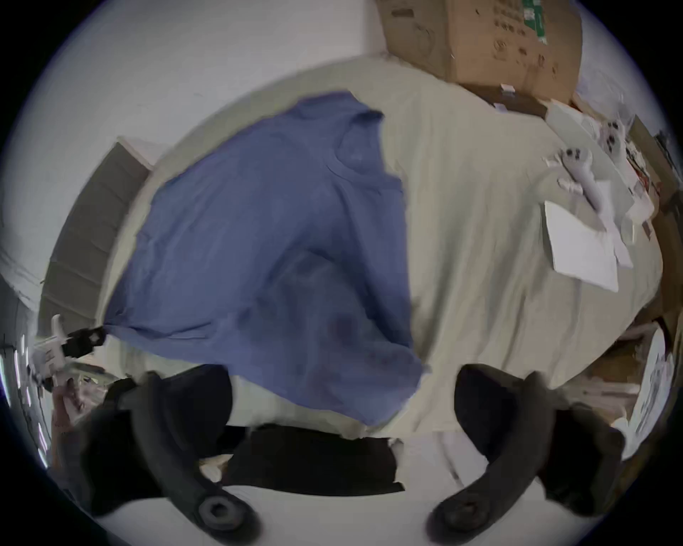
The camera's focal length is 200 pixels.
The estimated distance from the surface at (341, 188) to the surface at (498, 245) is 18.4 centimeters.
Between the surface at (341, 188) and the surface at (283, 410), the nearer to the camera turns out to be the surface at (283, 410).
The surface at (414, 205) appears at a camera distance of 19.0 centimeters.
